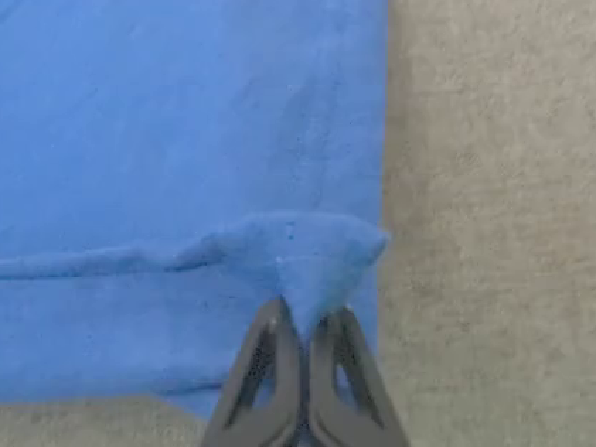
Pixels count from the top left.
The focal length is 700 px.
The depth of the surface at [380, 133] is 18.2 cm.
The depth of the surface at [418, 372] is 15.8 cm.
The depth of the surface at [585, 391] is 15.2 cm.
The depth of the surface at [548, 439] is 14.9 cm.
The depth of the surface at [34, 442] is 16.4 cm.
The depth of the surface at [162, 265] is 16.4 cm.
